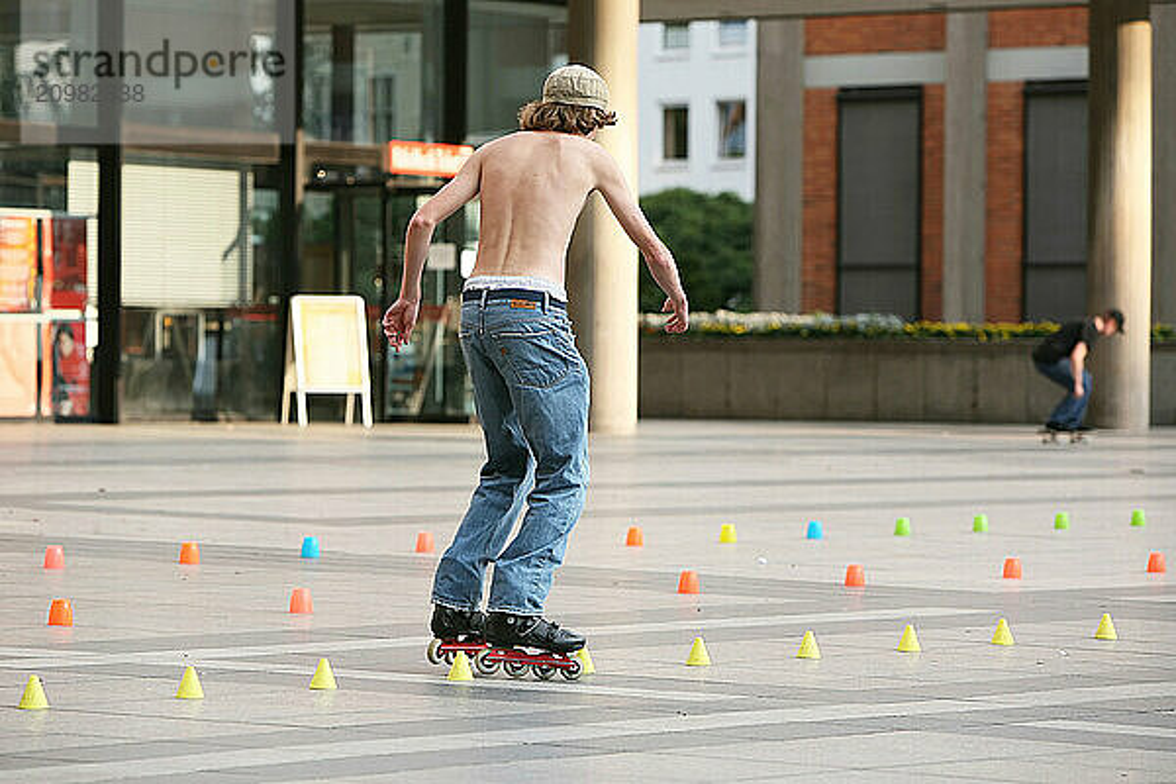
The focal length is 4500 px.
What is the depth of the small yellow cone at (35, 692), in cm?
1262.6
